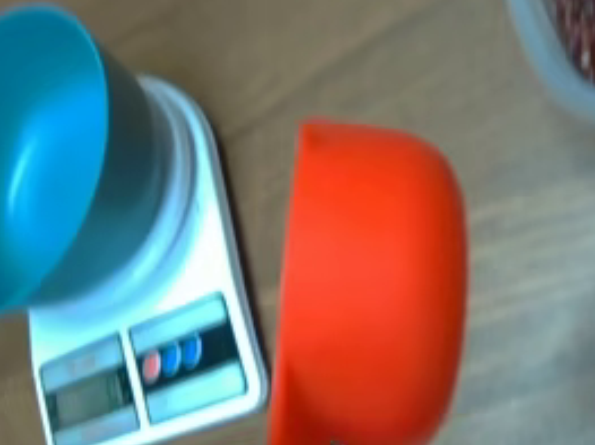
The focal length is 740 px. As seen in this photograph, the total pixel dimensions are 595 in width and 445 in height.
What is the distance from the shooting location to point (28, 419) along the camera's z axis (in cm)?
46.5

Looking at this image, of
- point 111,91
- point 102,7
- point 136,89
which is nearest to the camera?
point 111,91

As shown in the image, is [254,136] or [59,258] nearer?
[59,258]

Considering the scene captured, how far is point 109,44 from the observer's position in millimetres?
509

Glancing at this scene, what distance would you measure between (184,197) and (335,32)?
125 millimetres

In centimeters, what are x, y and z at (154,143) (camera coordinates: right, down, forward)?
(-7.4, -4.1, 38.0)

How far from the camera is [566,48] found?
29.3 cm

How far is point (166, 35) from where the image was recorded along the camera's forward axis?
0.481 m

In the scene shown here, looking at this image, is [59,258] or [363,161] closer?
[363,161]

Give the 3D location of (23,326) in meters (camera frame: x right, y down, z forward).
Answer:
(-0.183, 0.070, 0.486)

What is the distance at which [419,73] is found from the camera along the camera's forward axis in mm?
377

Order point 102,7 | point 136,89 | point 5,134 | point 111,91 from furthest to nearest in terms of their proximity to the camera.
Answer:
1. point 102,7
2. point 5,134
3. point 136,89
4. point 111,91

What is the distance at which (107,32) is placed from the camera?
512 mm

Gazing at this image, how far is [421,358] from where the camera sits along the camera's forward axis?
0.352 feet

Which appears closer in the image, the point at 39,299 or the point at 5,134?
the point at 39,299

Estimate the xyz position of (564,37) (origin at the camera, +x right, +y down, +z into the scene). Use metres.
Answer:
(0.107, -0.074, 0.295)

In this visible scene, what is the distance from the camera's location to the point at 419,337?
0.107 metres

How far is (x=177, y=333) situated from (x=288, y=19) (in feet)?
0.628

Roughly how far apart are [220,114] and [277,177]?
0.062m

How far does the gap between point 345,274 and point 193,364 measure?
293mm

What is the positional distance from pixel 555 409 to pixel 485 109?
14.2 centimetres

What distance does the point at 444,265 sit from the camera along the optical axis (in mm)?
110

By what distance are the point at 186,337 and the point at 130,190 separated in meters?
0.086
